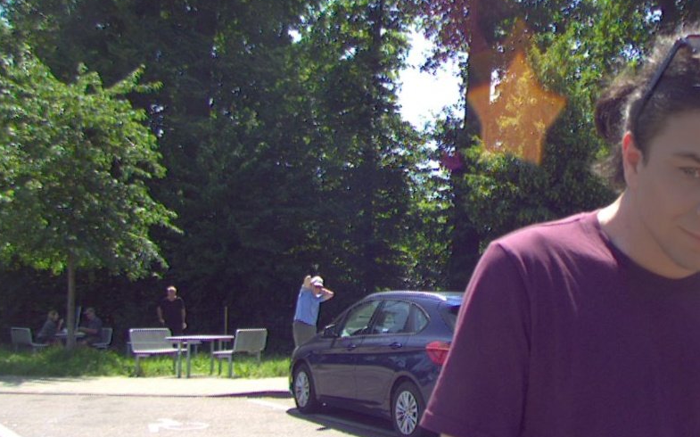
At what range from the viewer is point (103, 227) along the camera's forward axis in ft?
61.3

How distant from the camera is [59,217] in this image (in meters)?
18.8

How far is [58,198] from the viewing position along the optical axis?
1907 centimetres

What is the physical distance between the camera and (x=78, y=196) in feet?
61.8

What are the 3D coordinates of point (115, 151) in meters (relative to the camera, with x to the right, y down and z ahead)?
(-4.90, -1.31, 19.77)

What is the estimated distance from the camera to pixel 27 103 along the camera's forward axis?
18873 mm

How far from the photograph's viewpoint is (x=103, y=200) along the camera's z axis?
18752mm

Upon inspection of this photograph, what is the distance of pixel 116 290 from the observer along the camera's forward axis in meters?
30.9

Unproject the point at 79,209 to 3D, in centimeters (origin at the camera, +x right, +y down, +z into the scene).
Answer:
(-534, -12, 1860)

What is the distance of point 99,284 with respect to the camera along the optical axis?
98.0ft

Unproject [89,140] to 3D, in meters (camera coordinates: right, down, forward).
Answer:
(-5.46, -1.53, 19.85)

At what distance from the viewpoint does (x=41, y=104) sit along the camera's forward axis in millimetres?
18676
